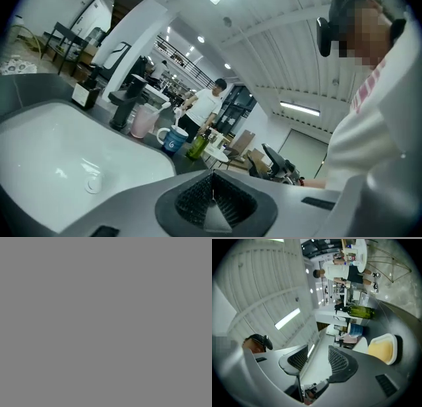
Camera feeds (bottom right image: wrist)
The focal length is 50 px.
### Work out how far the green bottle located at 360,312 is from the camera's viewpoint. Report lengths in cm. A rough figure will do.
18 cm.

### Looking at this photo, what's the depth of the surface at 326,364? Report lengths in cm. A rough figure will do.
326 cm.

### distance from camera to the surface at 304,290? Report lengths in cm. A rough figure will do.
232 cm.

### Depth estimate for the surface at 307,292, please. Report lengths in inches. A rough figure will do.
93 in.

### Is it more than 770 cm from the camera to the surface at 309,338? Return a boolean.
False

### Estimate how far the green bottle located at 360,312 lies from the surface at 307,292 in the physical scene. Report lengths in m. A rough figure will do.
2.70 m.

